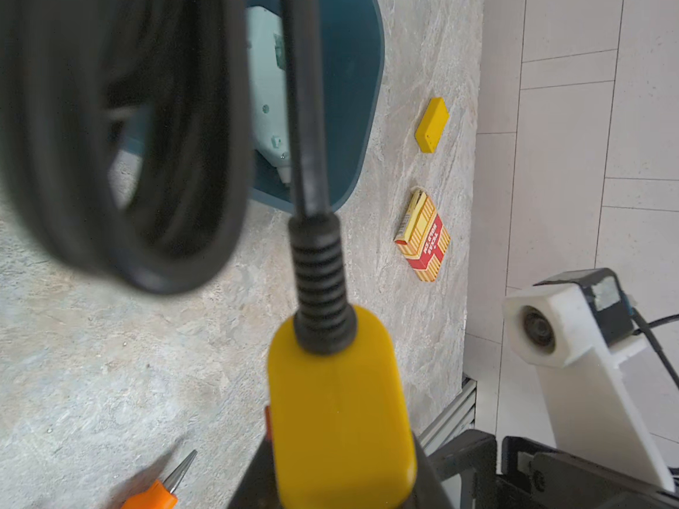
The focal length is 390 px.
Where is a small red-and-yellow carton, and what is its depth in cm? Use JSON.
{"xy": [421, 237], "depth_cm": 46.6}
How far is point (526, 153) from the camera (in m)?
0.622
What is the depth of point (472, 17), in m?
0.546
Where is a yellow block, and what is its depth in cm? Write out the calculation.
Location: (432, 123)
Edge pixels: (422, 150), (443, 99)
Apparent span = √((443 - 422)² + (150 - 99)²) = 55 px
Physical span ≈ 6.6 cm
Distance from the camera = focal length × physical span / apparent span = 390 × 6.6 / 55 = 46.8 cm
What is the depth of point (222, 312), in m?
0.284
